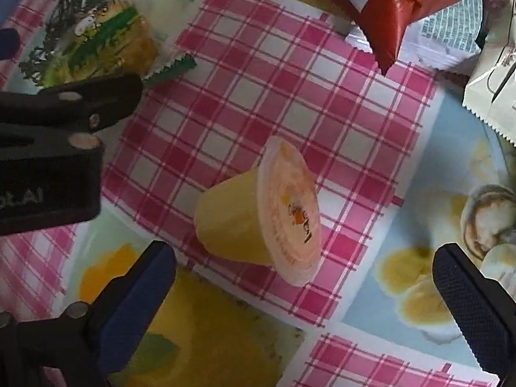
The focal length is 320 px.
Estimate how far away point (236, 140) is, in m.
0.130
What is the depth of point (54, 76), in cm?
14.1
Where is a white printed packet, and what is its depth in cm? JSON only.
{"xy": [515, 88], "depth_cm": 10.7}
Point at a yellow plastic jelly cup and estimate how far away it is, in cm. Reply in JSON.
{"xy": [260, 217], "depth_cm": 8.0}
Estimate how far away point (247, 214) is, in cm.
8.3
